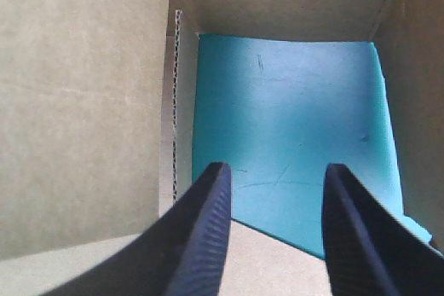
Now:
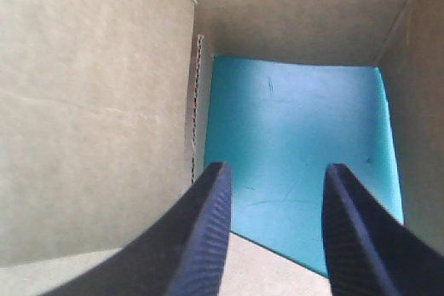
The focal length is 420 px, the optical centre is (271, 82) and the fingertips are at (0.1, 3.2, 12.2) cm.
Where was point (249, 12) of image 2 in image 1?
out of view
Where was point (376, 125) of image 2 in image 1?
[372, 103]
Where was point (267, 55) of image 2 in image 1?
[254, 31]
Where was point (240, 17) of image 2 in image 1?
out of view
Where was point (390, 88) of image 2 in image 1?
[386, 63]
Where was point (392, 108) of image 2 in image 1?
[389, 86]
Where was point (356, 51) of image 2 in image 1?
[349, 25]
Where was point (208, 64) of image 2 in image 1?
[191, 43]
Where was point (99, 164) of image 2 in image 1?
[52, 151]
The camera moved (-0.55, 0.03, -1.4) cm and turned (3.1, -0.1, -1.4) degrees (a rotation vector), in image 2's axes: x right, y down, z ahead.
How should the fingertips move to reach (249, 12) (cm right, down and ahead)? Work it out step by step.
Match in image 1: out of view, so can't triangulate
Estimated depth ≈ 20.8 cm
Right of the camera = (x - centre x) * depth / focal length = (249 - 271) * 20.8 / 420 = -1.1 cm
Down from the camera = (y - centre y) * depth / focal length = (12 - 82) * 20.8 / 420 = -3.5 cm
From the fingertips = (right, down, depth) - fingertips = (-1.1, -3.5, 20.8) - (0.1, 3.2, 12.2) = (-1.2, -6.7, 8.6) cm
Between the fingers? no
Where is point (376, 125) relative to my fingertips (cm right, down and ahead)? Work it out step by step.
Match in image 1: (372, 103)
Lens distortion: small
Without the rotation = (372, 103) rotated by (-3.1, 0.1, 1.4) degrees = (372, 128)
Shift in x = 372 - 376 = -4 px, too small to triangulate
Estimated depth ≈ 26.0 cm
Right of the camera = (x - centre x) * depth / focal length = (376 - 271) * 26.0 / 420 = 6.5 cm
Down from the camera = (y - centre y) * depth / focal length = (125 - 82) * 26.0 / 420 = 2.7 cm
From the fingertips = (right, down, depth) - fingertips = (6.5, 2.7, 26.0) - (0.1, 3.2, 12.2) = (6.4, -0.5, 13.8) cm
Between the fingers? no
